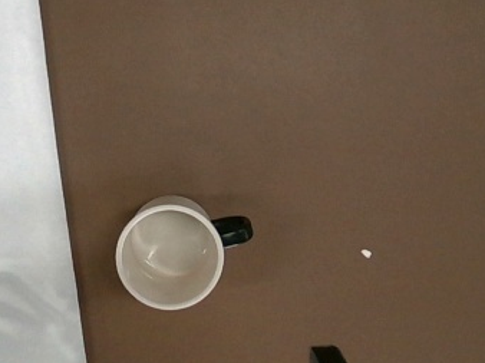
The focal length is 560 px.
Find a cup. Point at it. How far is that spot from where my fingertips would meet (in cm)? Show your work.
Where the fingertips would meet: pixel (147, 356), depth ≈ 16.4 cm
Cup: pixel (172, 246), depth ≈ 57.4 cm
Forward = object depth - fingertip depth = 57.4 - 16.4 = 41.0 cm
Right of the fingertips ≈ -0.1 cm
Down from the fingertips ≈ 3.5 cm
Straight-line distance = sqrt(forward^2 + right^2 + down^2) = sqrt(41.0^2 + (-0.1)^2 + 3.5^2) = 41.1 cm
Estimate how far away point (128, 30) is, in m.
0.559
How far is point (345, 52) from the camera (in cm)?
55.8
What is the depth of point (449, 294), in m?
0.575
